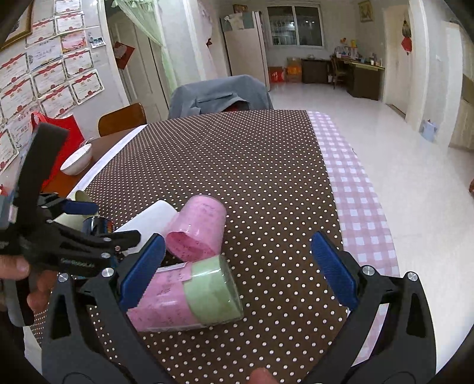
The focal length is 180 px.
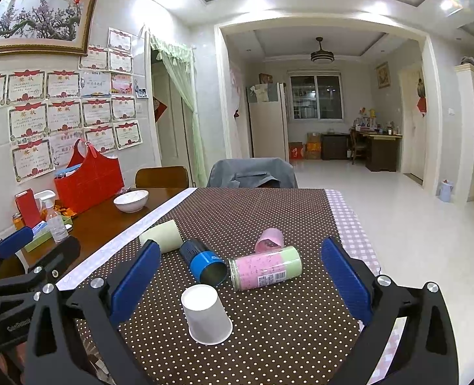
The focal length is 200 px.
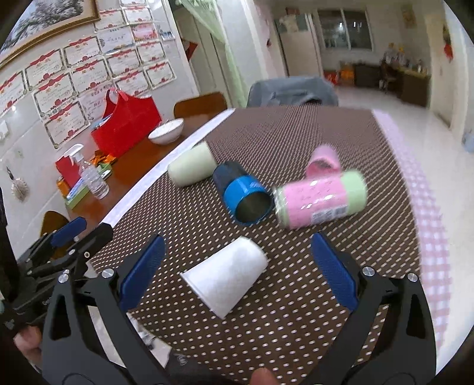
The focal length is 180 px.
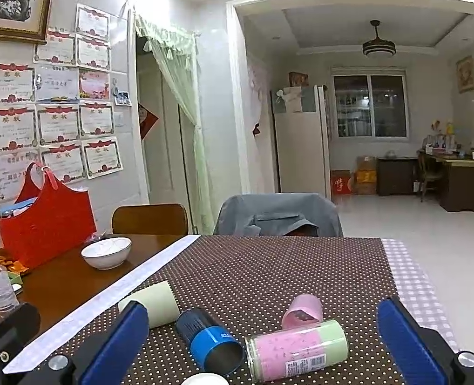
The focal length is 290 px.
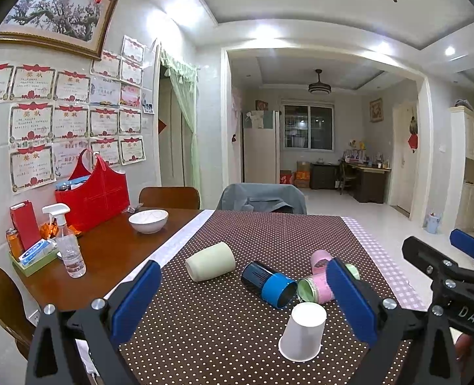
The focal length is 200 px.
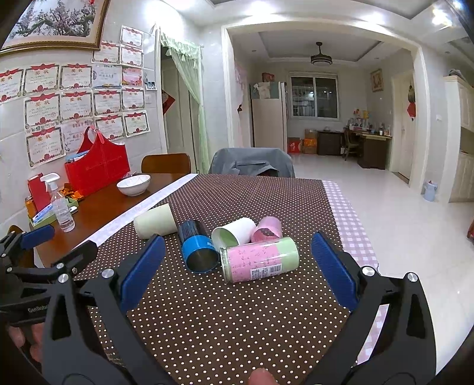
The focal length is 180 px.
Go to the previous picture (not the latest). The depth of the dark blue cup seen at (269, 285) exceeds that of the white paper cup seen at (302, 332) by 5.4 inches.
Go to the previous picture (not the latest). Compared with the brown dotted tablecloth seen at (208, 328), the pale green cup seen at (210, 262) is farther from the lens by 5.4 inches.
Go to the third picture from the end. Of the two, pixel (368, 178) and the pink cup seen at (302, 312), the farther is pixel (368, 178).
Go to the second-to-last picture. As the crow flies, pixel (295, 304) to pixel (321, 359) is 5.8 inches.
